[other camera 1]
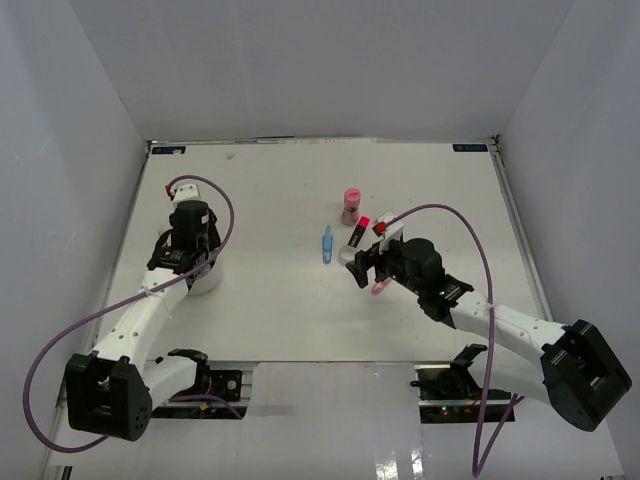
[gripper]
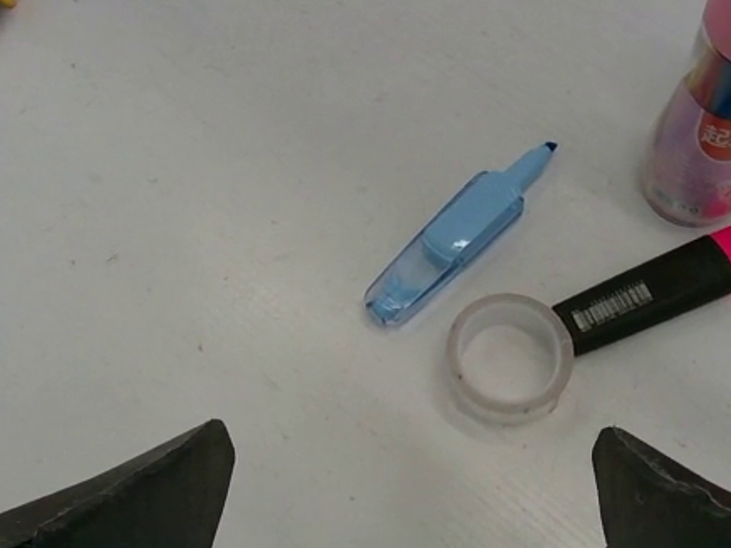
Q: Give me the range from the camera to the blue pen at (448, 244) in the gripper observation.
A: Approx. 281 mm.
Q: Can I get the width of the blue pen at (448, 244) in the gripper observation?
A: Approx. 26 mm.
